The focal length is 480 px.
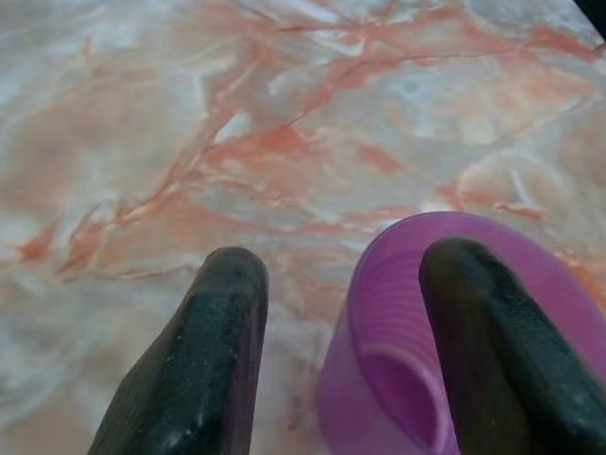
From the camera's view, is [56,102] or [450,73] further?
[450,73]

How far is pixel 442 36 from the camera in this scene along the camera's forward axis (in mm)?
379

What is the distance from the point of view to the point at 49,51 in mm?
281

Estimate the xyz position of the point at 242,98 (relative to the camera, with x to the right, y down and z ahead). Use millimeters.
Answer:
(-36, -77, 286)

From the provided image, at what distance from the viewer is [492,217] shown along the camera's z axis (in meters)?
0.264

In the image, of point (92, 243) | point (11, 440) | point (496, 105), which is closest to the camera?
point (11, 440)

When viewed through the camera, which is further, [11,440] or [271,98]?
[271,98]

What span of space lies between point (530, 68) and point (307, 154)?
0.750 ft

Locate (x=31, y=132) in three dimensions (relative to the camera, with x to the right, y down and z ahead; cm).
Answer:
(-13.7, -4.8, 24.1)

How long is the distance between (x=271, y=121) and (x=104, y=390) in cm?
17.1

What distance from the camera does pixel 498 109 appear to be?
33.1cm

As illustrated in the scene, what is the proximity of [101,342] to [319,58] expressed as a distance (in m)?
0.234

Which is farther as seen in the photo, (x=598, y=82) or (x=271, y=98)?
(x=598, y=82)

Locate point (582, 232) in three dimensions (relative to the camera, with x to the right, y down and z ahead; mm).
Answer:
(164, 3, 271)

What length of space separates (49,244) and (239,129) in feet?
0.381

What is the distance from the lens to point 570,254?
10.17 inches

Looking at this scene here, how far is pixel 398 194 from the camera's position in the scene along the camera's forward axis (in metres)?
0.261

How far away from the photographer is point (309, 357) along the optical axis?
0.635 feet

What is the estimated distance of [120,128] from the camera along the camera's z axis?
25.4 cm

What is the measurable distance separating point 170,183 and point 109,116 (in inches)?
2.24

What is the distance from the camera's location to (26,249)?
201 mm

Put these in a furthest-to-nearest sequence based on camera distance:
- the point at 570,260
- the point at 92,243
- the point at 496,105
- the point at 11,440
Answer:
the point at 496,105
the point at 570,260
the point at 92,243
the point at 11,440

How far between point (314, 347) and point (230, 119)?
0.144m
